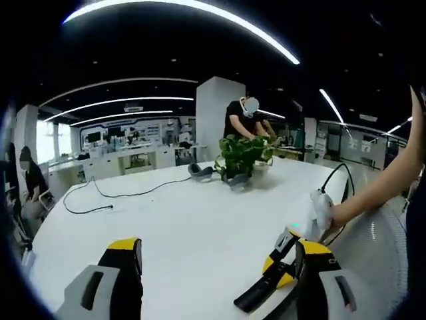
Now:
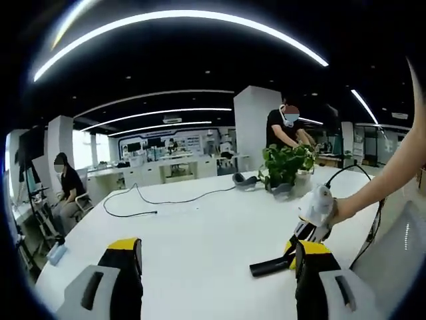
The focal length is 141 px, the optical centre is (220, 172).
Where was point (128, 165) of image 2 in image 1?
[87, 156]
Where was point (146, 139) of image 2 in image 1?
[106, 129]
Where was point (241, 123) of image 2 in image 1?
[203, 114]
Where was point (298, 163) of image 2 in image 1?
[256, 154]
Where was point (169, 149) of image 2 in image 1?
[129, 138]
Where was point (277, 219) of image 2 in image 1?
[233, 210]
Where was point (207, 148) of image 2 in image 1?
[166, 138]
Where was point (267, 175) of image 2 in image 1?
[224, 166]
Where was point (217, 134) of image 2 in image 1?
[178, 123]
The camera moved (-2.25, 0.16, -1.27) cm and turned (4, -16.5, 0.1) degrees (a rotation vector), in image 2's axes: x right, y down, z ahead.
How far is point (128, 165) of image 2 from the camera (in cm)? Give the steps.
Same point in image 1: (87, 156)
Lens distortion: too large to triangulate
Depth ≈ 266.1 cm
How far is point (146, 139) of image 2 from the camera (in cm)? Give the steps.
Same point in image 1: (106, 129)
Lens distortion: too large to triangulate
Depth ≈ 484.9 cm
